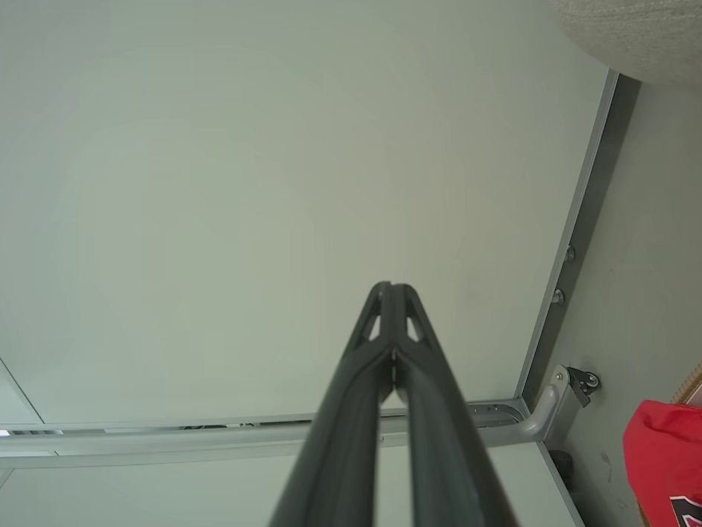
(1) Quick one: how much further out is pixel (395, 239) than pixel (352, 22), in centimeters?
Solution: 16.8
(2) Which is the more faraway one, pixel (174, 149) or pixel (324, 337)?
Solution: pixel (324, 337)
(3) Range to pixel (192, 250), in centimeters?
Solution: 69.1
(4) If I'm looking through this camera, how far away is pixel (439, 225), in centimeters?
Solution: 67.5
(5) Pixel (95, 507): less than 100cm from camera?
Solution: Yes.
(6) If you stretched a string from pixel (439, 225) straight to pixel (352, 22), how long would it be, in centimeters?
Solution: 35.9
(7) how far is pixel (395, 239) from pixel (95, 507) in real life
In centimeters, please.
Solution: 74.9
